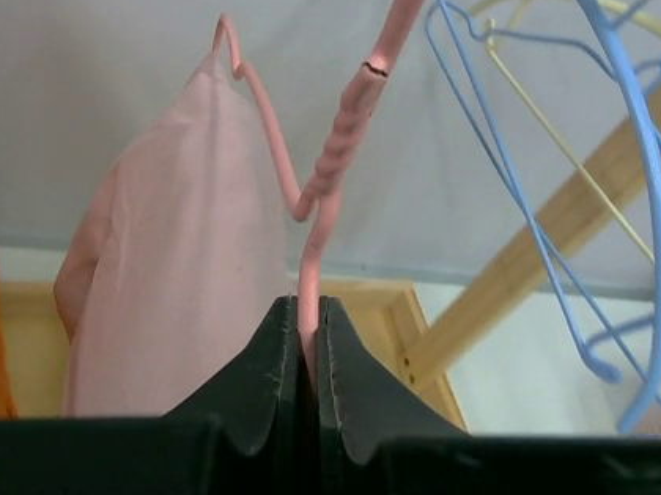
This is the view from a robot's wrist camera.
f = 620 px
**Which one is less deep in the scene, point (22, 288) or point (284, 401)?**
point (284, 401)

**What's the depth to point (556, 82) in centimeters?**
68.1 cm

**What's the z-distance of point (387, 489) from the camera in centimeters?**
3.3 cm

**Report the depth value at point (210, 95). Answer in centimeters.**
27.6 cm

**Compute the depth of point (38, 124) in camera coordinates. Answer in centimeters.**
61.1 cm

